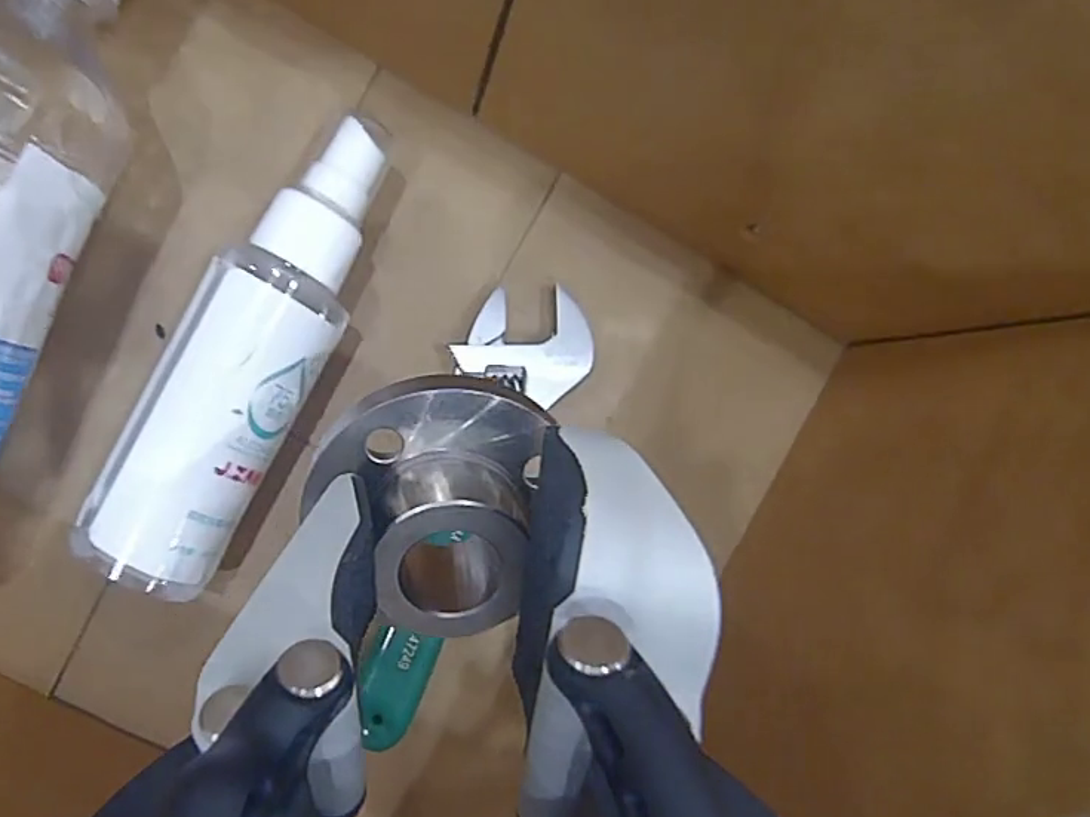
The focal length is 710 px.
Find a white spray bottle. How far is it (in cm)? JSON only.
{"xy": [235, 392], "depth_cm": 18.2}
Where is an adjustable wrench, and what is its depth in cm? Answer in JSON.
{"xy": [556, 362], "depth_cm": 21.4}
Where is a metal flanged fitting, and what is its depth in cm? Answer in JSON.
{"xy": [445, 541], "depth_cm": 12.5}
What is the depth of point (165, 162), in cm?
20.7
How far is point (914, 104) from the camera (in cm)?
11.8
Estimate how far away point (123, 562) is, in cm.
18.5
